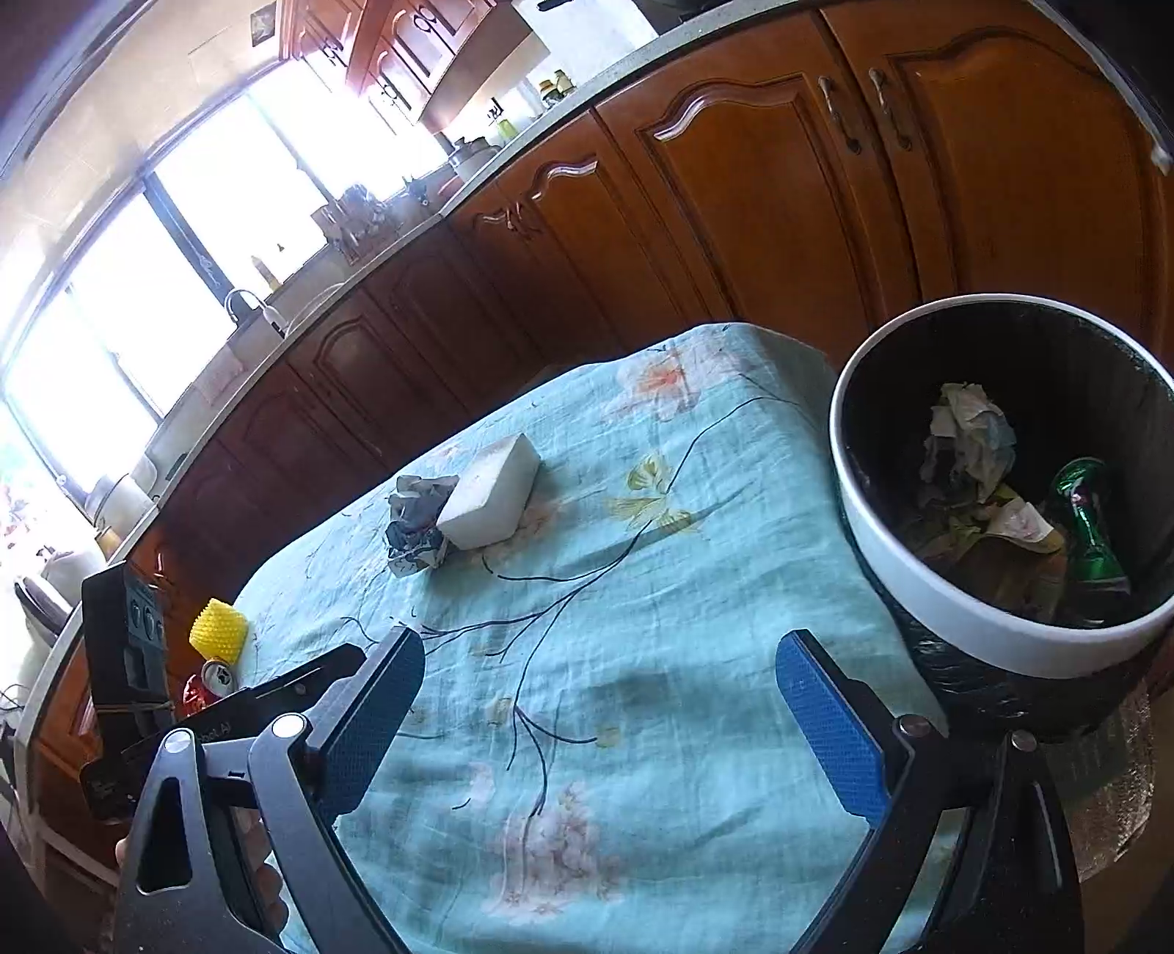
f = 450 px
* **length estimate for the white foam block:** 8.3 centimetres
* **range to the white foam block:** 24.8 centimetres
